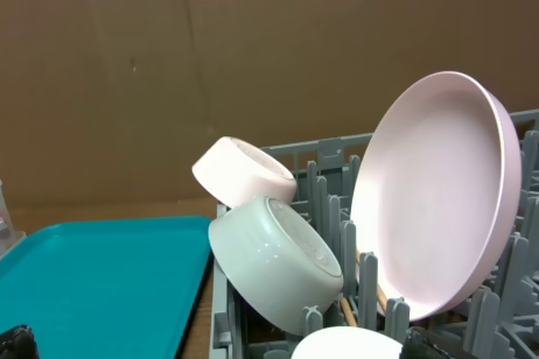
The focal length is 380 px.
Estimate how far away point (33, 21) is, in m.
0.589
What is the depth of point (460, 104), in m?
0.257
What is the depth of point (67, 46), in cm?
59.5
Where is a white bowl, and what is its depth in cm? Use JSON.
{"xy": [275, 260], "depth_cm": 25.5}
